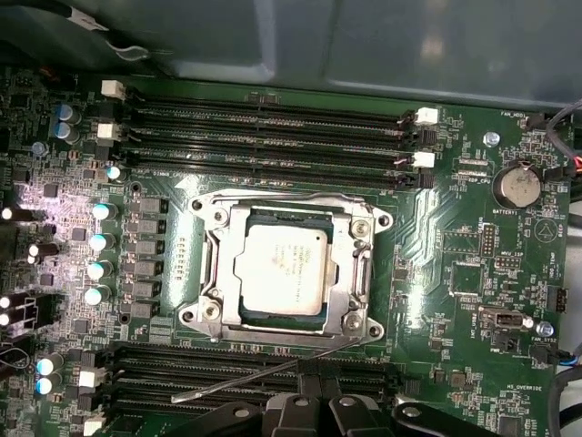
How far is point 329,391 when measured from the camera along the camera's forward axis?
0.12 m

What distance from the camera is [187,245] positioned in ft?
0.59

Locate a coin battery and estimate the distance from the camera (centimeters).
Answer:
(516, 185), 17.7 centimeters

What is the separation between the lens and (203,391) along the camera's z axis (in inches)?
6.67

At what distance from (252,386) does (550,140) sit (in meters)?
0.20

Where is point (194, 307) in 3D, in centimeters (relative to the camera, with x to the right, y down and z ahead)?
(-4.7, 4.1, 17.9)

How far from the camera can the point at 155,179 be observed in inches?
7.12

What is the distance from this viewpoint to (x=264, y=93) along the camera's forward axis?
0.595 ft

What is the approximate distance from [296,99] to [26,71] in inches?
5.40

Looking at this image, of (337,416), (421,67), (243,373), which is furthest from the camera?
(243,373)

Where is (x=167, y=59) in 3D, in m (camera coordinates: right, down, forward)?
(-0.058, -0.078, 0.171)

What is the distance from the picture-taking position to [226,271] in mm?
174

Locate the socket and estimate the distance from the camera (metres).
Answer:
(285, 267), 0.173 metres

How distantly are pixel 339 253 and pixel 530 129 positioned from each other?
0.12 metres

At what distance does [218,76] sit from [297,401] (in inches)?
5.96

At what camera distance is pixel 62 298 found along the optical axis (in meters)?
0.18

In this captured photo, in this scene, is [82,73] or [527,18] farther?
[82,73]

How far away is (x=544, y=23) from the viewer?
0.377ft

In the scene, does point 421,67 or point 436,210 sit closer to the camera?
point 421,67

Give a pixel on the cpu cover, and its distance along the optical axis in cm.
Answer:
(356, 272), 17.5 cm

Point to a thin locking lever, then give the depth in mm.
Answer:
(235, 382), 171 mm
